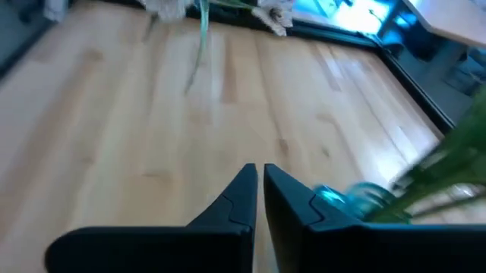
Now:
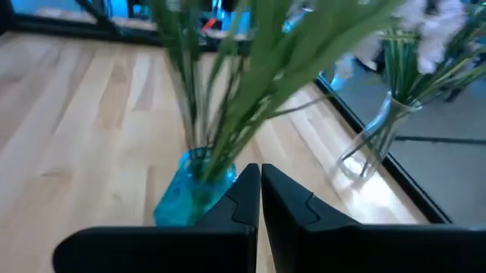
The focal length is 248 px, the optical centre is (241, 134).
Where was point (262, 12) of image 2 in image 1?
out of view
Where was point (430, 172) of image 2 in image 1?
hidden
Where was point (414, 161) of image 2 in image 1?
hidden
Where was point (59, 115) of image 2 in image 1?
[147, 104]
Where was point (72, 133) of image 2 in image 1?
[164, 127]
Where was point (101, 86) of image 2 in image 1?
[182, 70]
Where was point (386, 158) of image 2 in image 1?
out of view
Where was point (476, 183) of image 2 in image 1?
out of view
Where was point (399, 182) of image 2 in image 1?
out of view
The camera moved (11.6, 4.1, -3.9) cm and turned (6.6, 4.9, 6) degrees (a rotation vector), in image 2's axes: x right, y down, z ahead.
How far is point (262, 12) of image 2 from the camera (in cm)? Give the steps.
In image 1: out of view, so can't triangulate
Depth ≈ 12.6 cm
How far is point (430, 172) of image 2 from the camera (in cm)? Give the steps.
In image 1: hidden, so can't triangulate
Depth ≈ 185.4 cm
